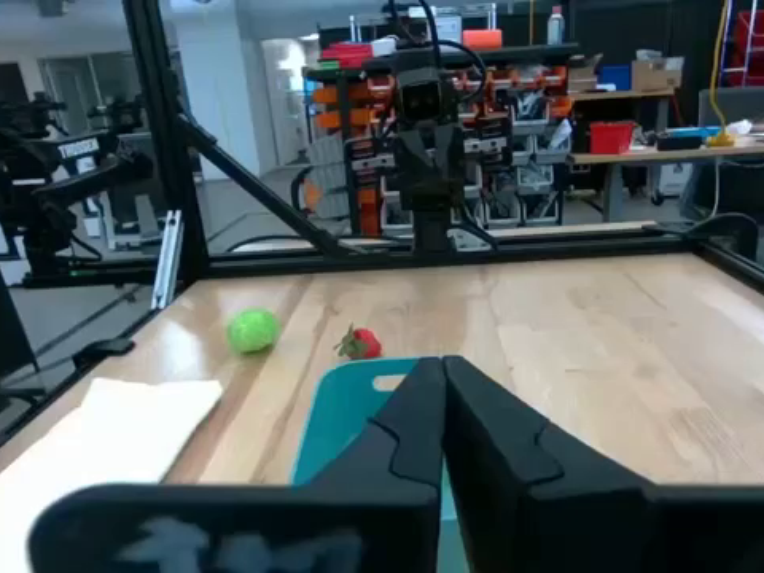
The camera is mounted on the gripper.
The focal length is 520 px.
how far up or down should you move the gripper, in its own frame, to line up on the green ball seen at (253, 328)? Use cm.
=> 16.8 centimetres down
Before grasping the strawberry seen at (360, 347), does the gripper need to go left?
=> Yes
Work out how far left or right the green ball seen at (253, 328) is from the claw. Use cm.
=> 14.9 centimetres left
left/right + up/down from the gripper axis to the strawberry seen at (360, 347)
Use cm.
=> 3.8 centimetres left; 17.2 centimetres down
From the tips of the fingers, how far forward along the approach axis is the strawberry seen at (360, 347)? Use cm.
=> Approximately 35.0 centimetres
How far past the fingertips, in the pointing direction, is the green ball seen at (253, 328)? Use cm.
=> Approximately 38.3 centimetres
